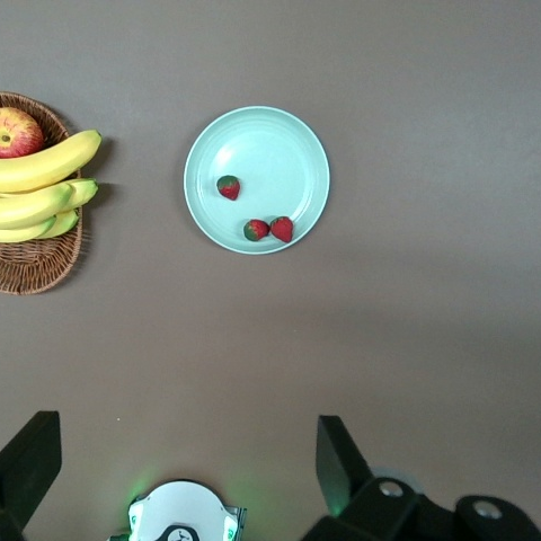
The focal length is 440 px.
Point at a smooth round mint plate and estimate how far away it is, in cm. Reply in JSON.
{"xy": [262, 145], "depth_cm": 60.3}
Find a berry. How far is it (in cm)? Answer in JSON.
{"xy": [256, 230], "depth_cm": 60.6}
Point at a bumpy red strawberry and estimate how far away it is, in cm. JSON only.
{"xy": [282, 225], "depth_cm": 60.3}
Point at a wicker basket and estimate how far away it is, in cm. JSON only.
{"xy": [28, 267], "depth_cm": 65.4}
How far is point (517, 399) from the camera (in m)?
0.69
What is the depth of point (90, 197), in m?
0.58
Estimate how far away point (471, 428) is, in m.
0.70
